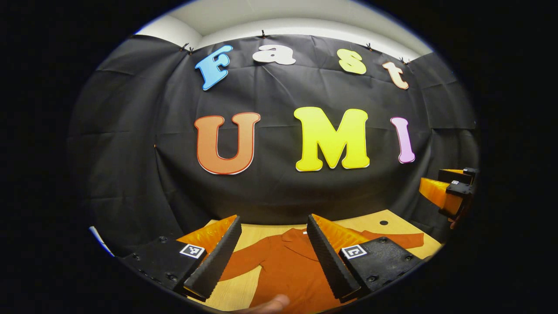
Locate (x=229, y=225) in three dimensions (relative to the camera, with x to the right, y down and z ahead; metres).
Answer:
(-0.046, 0.071, 0.116)

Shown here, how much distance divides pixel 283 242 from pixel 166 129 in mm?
859

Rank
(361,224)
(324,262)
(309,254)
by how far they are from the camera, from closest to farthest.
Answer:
(324,262) < (309,254) < (361,224)

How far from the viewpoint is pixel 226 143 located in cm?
59.1

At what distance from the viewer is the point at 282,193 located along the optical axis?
1.965 feet

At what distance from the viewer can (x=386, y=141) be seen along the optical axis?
0.554 m

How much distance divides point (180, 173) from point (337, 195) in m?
0.787

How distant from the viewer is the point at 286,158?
1.910ft

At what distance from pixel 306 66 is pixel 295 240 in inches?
38.41

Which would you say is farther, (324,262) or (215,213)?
(215,213)

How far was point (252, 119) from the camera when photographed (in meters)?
0.590

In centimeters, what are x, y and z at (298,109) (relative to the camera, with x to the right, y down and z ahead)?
(9.4, -25.5, 57.1)

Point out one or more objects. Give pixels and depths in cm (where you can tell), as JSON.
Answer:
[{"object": "pale wooden tabletop", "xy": [383, 228], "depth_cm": 47.8}, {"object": "rust-orange garment", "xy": [287, 271]}]

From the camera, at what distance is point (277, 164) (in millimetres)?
585

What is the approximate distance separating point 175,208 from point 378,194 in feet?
3.770

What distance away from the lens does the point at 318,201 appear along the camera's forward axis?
0.600m

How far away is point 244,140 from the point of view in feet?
1.934

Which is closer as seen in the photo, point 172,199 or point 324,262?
point 324,262
